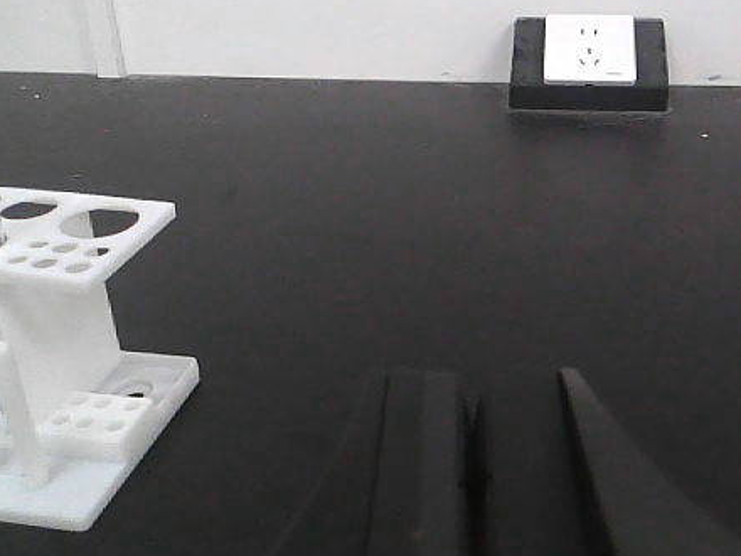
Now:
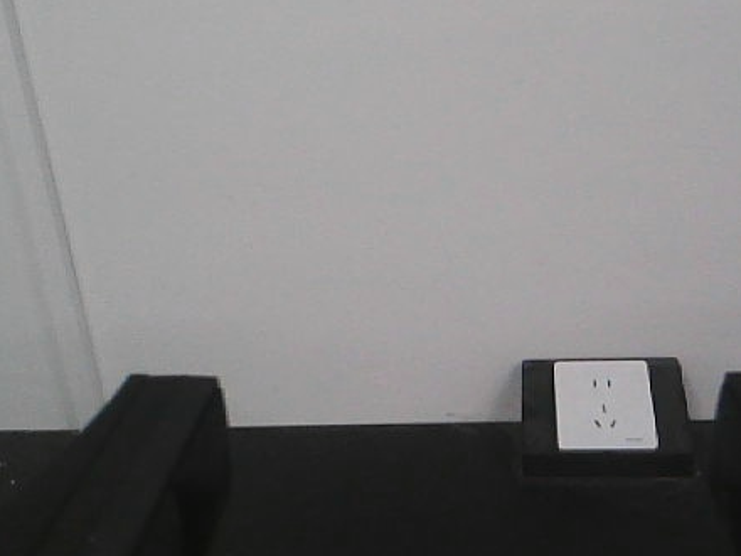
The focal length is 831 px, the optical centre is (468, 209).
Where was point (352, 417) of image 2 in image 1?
[353, 72]
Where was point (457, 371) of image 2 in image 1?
[453, 28]
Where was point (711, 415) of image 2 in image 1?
[688, 81]
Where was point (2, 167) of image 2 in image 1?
out of view
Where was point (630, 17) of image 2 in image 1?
out of view
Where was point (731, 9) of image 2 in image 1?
out of view
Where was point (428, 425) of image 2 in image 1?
[424, 81]
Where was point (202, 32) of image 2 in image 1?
out of view
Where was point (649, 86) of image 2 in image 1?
out of view
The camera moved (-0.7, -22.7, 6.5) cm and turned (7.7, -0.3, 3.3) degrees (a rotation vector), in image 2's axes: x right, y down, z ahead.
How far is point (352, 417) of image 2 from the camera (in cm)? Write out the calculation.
In image 1: (353, 72)
Lens distortion: small
Without the rotation = (353, 72) rotated by (-7.7, 0.3, -3.3) degrees = (354, 191)
Shift in y = 191 - 417 = -226 px
Pixels from centre = 191 - 209 = -18 px
Depth = (focal length · move down - pixels from centre · move ahead) / shift = (831 · (-22.7) - (-18) · 6.5) / (-226) = (-18863.7 - (-117)) / (-226) = -18746.7 / (-226) = 83.0 cm
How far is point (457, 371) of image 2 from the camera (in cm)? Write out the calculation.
In image 1: (453, 28)
Lens distortion: small
Without the rotation = (453, 28) rotated by (-7.7, 0.3, -3.3) degrees = (451, 143)
Shift in y = 143 - 371 = -228 px
Pixels from centre = 143 - 209 = -66 px
Depth = (focal length · move down - pixels from centre · move ahead) / shift = (831 · (-22.7) - (-66) · 6.5) / (-228) = (-18863.7 - (-429)) / (-228) = -18434.7 / (-228) = 80.9 cm
